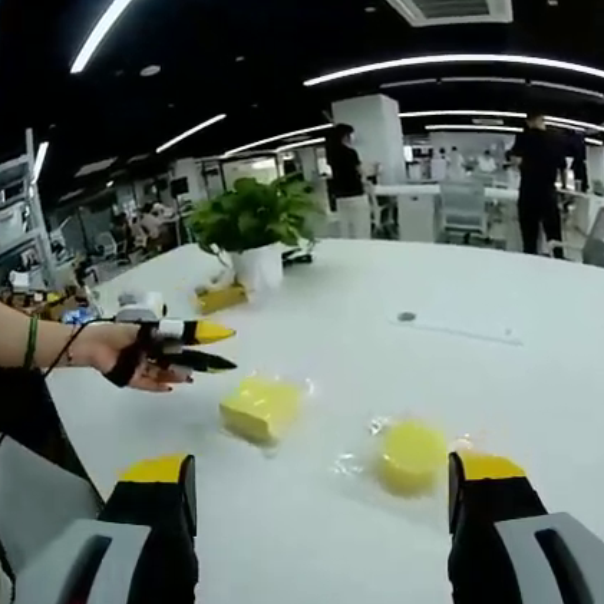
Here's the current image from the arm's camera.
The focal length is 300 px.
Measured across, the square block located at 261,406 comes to 9.2cm.
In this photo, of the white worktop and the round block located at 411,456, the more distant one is the white worktop.
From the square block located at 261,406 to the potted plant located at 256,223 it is 51.0cm.
